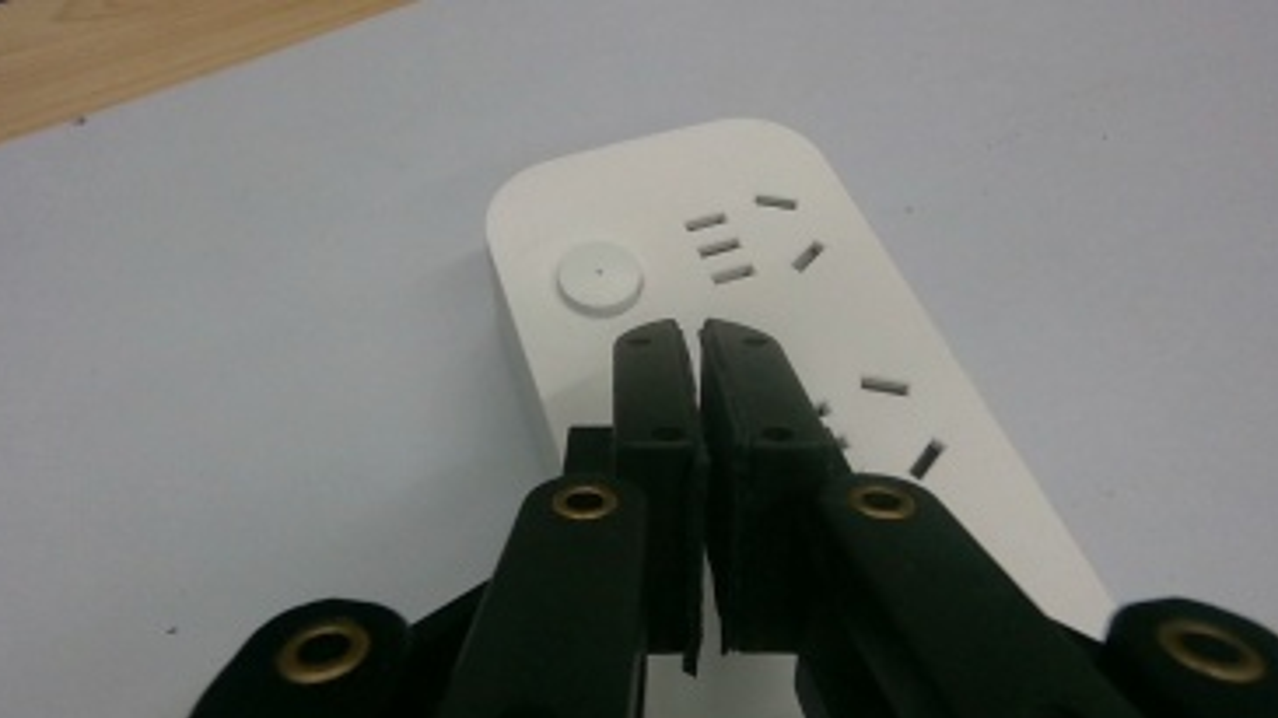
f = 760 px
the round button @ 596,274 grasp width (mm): 14
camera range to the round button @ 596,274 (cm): 13.0
